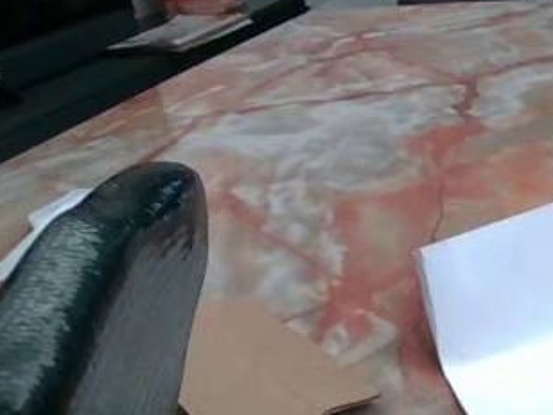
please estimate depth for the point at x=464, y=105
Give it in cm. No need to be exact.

Roughly 52 centimetres from the viewpoint.

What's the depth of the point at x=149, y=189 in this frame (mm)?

Its depth is about 85 millimetres.

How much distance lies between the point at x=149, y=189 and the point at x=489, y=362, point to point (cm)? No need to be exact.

Roughly 21 centimetres in a straight line.

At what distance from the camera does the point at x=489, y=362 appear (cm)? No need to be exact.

Roughly 26 centimetres.

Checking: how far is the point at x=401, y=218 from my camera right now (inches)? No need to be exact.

Roughly 15 inches.

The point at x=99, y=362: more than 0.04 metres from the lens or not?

Yes.

